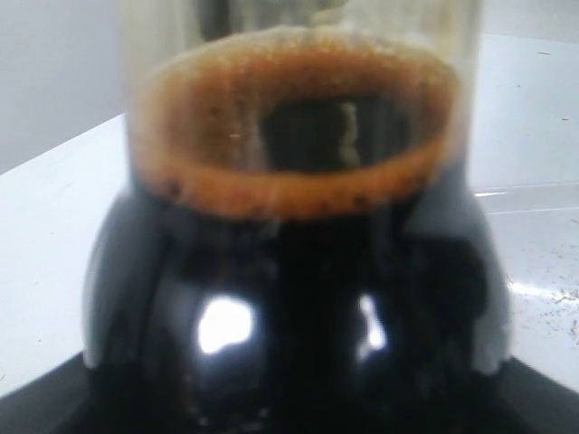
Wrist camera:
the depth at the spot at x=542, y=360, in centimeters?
23
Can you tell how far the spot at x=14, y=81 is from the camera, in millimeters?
394
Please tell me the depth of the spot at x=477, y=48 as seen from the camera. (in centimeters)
53
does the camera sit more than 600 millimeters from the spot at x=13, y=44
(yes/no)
no
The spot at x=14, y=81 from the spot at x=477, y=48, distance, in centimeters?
49
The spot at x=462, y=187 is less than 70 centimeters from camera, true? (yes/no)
yes
